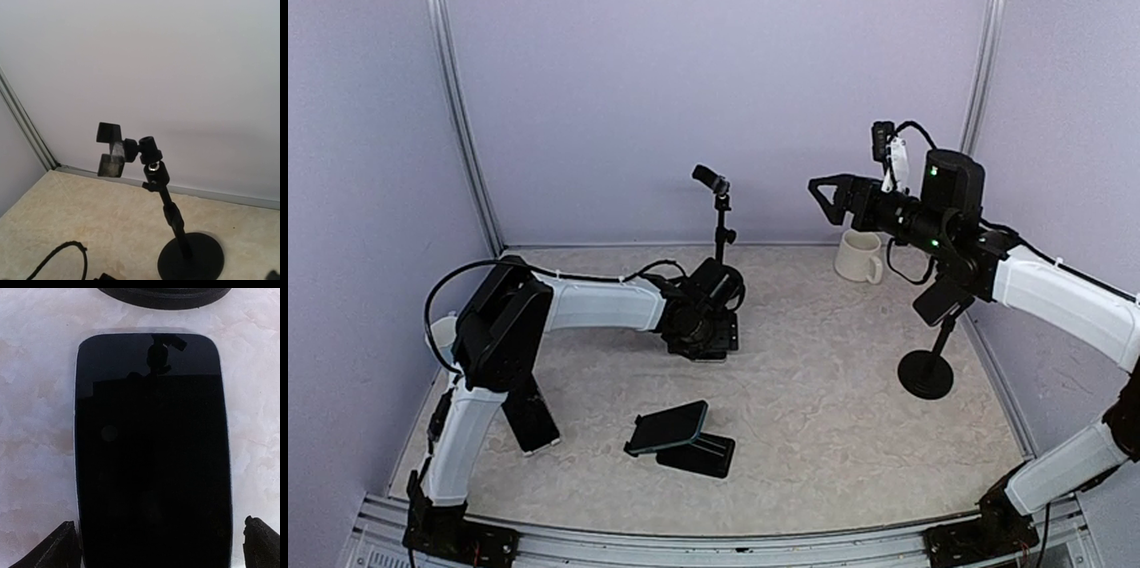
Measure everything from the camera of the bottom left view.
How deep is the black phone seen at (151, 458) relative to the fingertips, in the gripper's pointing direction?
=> 1.9 centimeters
